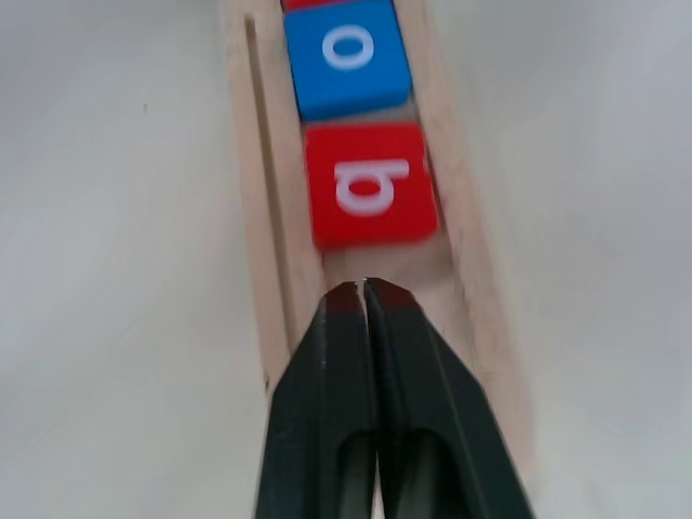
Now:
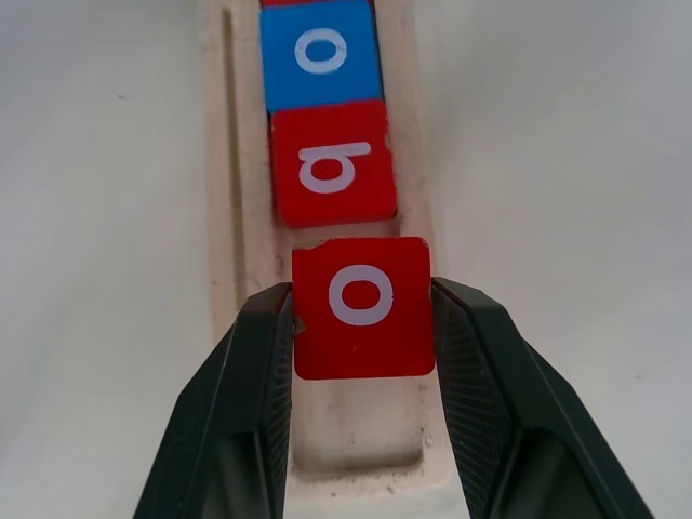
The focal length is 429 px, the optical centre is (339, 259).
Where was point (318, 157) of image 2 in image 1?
moved
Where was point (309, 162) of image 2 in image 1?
moved
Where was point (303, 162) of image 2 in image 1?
moved
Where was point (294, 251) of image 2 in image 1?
moved
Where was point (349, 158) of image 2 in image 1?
moved
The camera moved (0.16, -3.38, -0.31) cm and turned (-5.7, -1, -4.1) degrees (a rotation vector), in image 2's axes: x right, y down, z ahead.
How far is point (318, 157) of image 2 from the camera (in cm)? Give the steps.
In image 1: it moved, so can't triangulate
Estimated depth ≈ 10.9 cm
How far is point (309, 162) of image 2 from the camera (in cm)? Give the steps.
In image 1: it moved, so can't triangulate
Estimated depth ≈ 10.8 cm
